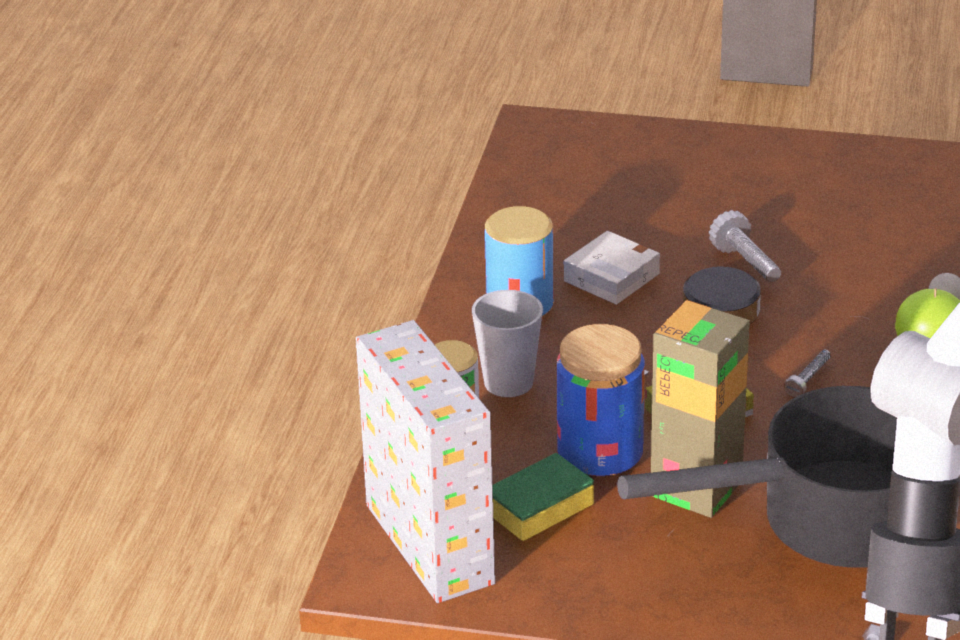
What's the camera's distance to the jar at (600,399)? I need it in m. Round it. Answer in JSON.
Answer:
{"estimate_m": 2.5}
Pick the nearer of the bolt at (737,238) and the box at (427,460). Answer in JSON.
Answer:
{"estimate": "box"}
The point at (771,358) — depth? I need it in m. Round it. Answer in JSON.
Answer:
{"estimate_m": 2.7}
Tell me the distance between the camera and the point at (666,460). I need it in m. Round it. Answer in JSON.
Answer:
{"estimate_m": 2.5}
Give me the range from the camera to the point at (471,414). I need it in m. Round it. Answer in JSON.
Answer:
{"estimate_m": 2.3}
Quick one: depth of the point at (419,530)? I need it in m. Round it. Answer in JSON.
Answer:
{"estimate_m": 2.4}
